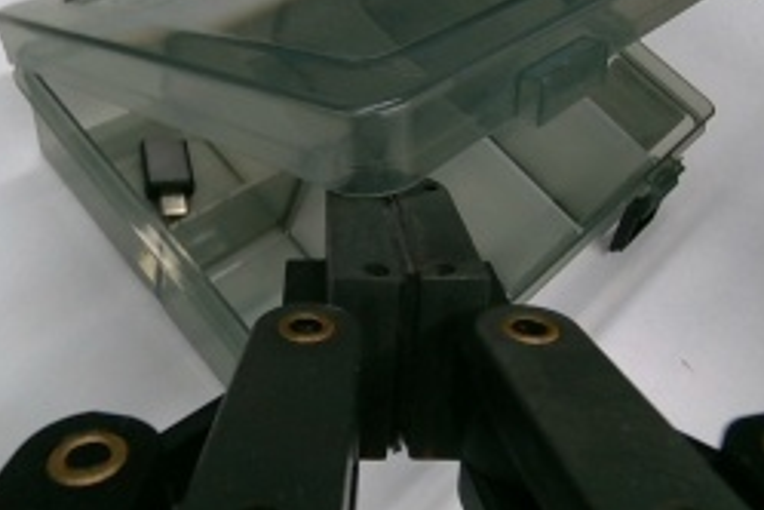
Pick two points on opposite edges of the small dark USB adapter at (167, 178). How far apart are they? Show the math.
True size ≈ 1.4 cm
Edges: (144, 181), (193, 175)
Size in pixels = √((193 - 144)² + (181 - 175)²) = 49 px
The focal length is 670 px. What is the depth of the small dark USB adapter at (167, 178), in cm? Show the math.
Distance from the camera = focal length · true size / size in pixels = 670 · 1.4 / 49 = 19.1 cm
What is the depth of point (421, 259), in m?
0.08
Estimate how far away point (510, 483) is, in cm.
7.1
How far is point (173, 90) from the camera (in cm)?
11.4
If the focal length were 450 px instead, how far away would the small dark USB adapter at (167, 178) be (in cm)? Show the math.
Distance from the camera = focal length · true size / size in pixels = 450 · 1.4 / 49 = 12.9 cm
